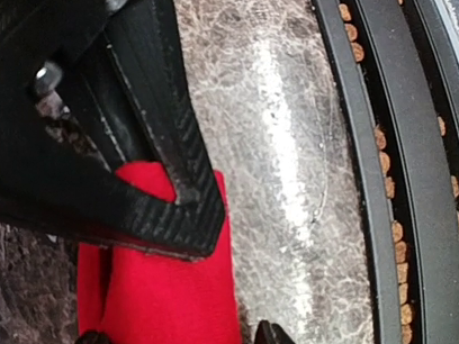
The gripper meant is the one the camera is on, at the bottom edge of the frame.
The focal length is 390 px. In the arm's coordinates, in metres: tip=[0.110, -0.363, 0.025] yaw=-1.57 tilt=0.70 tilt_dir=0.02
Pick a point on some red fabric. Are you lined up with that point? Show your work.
Red fabric: at (167, 313)
Where the gripper would land if it went straight down: (182, 341)
Error right in the picture ≈ -0.003 m
Error up in the picture ≈ 0.009 m
Picture right, in the arm's axes = (cos(yaw), sin(yaw)) = (cos(-1.57), sin(-1.57)) = (0.001, -1.000)
Picture up, in the arm's axes = (-sin(yaw), cos(yaw)) = (1.000, 0.001)
Move = error right * picture right + error up * picture up = -0.003 * (0.001, -1.000) + 0.009 * (1.000, 0.001) = (0.009, 0.003) m
Goal = tip + move = (0.110, -0.363) + (0.009, 0.003) = (0.119, -0.360) m
Distance to move = sqrt(0.009^2 + 0.003^2) = 0.009 m
Lined up (within 0.02 m)? 0.009 < 0.02, so yes
